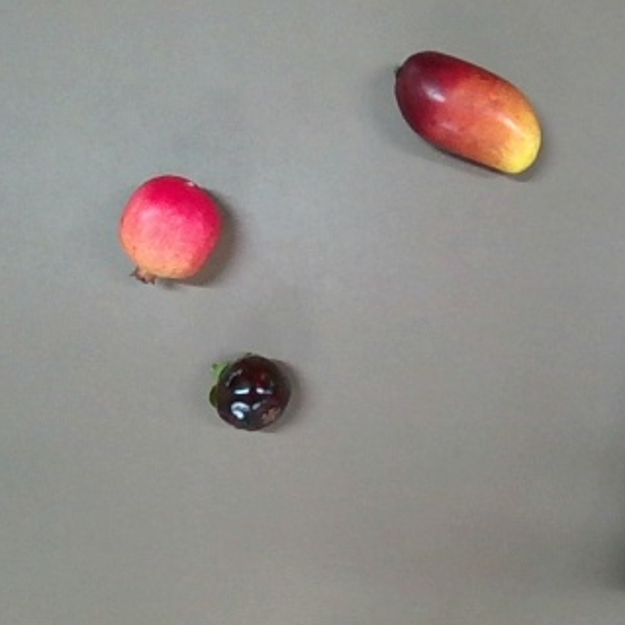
Does the small dark round fruit at pixel (249, 396) stretch wider than 5 in?
(A) Yes
(B) No
(B) No
